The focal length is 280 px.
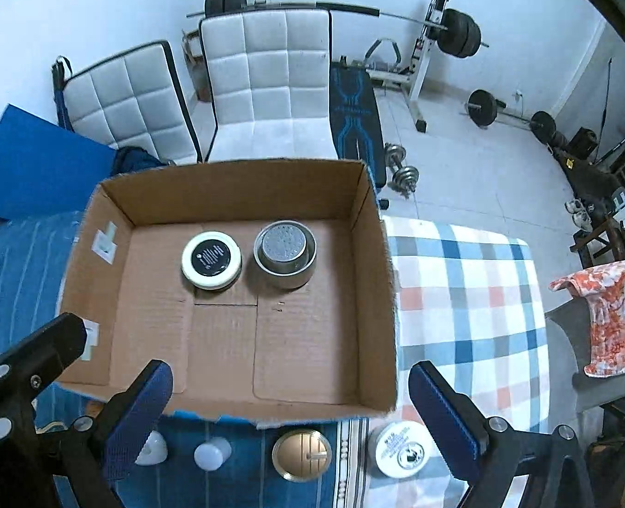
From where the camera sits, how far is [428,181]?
1396 mm

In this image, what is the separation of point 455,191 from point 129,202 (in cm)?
150.2

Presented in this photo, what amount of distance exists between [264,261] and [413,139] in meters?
1.569

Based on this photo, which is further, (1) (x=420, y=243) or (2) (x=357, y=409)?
(1) (x=420, y=243)

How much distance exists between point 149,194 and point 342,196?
0.245 metres

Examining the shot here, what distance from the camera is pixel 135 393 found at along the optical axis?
7.1 centimetres

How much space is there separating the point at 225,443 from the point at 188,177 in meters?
0.309

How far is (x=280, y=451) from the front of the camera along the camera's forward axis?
0.242 meters

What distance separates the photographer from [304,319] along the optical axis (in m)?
0.326

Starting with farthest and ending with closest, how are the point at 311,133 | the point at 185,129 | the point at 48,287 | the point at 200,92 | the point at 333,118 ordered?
the point at 200,92, the point at 333,118, the point at 311,133, the point at 185,129, the point at 48,287

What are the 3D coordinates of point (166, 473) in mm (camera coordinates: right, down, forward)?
(-174, 263, 232)

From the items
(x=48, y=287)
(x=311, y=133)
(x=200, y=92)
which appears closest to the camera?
(x=48, y=287)

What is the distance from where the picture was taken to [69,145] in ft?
1.730

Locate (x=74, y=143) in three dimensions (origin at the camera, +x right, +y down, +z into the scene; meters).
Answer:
(-0.656, -0.339, 0.543)

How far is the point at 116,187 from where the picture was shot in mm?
291

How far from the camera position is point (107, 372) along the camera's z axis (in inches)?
10.71

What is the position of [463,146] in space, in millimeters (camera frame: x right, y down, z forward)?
(995, -720, 1573)

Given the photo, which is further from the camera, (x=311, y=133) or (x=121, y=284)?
(x=311, y=133)

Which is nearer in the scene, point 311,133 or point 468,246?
point 468,246

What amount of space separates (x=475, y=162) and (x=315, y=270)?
1.672 meters

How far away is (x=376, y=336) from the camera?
26.0cm

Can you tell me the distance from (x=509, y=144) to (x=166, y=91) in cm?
222.4

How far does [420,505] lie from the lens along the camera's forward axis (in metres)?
0.229
